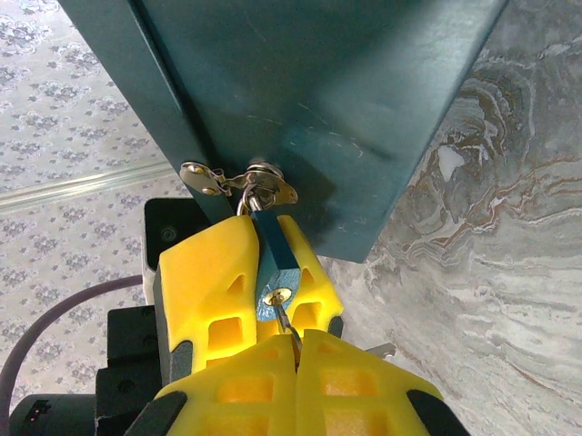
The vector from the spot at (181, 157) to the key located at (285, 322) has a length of 6.2 cm.
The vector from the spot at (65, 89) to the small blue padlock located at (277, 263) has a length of 68.3 cm.
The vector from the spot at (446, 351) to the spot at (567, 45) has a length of 20.0 cm.
